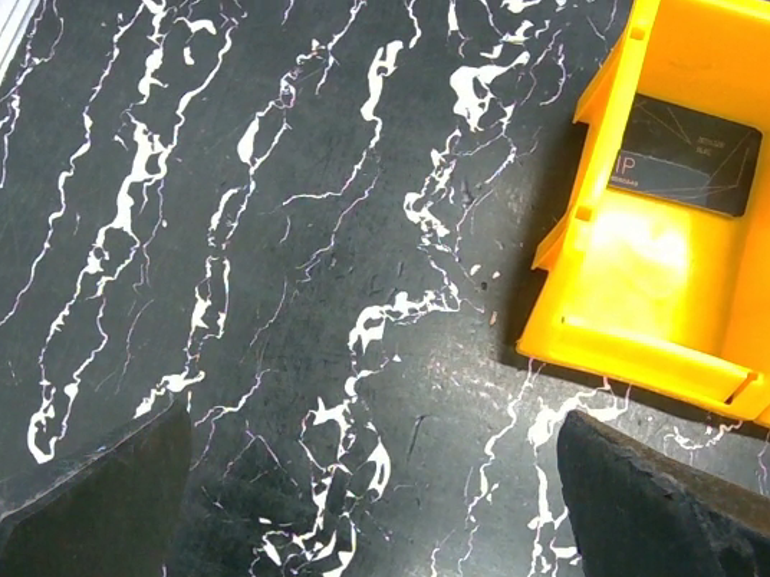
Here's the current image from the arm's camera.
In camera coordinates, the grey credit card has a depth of 34 cm.
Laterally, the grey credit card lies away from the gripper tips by 17 cm to the right.
